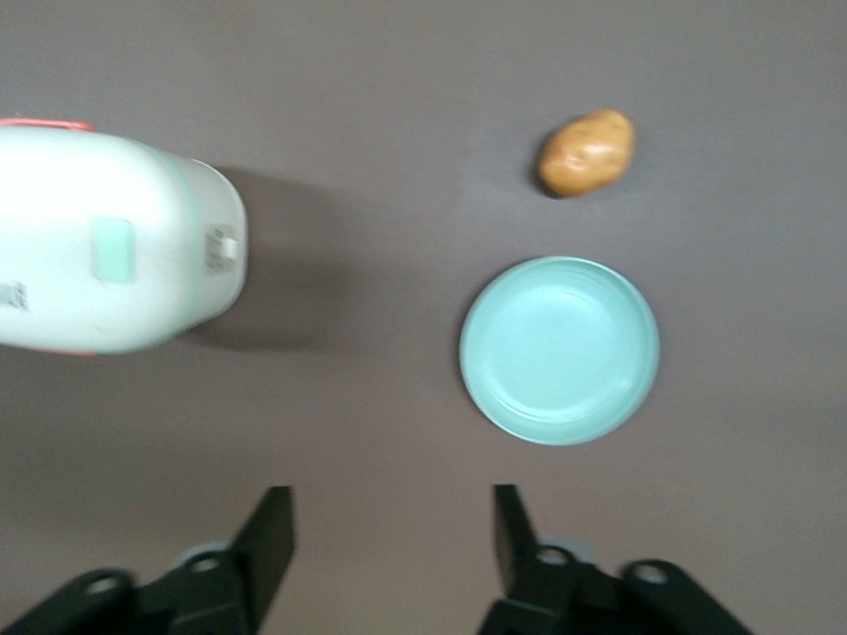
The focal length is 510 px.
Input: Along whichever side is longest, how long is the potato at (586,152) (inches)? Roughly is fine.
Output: Approx. 4 in
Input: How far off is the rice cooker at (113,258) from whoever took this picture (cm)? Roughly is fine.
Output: Approx. 35 cm
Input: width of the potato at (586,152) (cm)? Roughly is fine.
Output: Approx. 7 cm
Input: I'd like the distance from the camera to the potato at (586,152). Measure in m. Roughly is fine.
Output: Approx. 0.46 m
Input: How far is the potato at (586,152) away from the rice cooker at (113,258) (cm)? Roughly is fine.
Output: Approx. 39 cm
